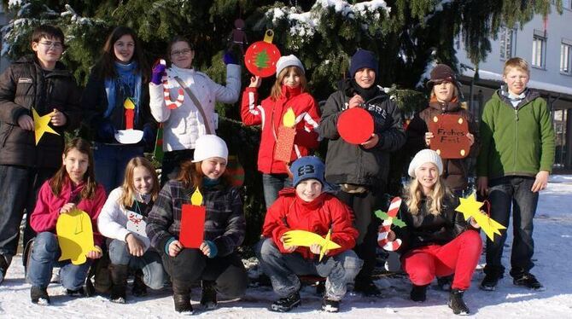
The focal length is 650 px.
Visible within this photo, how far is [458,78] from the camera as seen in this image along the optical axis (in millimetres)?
5789

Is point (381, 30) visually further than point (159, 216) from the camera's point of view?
Yes

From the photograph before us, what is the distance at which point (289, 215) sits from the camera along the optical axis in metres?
4.08

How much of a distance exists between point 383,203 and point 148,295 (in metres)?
1.72

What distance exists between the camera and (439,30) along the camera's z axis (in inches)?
206

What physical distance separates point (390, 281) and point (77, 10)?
3267 mm

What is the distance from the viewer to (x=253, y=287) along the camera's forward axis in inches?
179

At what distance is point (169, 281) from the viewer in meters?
4.11

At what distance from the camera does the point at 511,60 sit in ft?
15.4

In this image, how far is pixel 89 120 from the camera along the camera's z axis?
14.6 ft

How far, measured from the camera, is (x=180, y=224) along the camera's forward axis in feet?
12.9

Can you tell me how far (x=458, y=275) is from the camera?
13.1 ft

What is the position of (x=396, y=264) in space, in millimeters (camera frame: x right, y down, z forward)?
(766, 731, 4496)

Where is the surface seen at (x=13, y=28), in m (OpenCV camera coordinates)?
(-2.11, -1.01, 5.01)

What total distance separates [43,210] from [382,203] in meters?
2.24

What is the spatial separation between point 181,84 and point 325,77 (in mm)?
1158

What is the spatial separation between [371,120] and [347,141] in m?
0.21

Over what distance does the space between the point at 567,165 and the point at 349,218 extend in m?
20.8

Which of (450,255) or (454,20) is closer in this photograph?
(450,255)

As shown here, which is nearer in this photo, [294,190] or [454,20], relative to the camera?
[294,190]

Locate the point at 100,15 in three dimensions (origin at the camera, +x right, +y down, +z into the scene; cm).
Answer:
(-143, -111, 500)
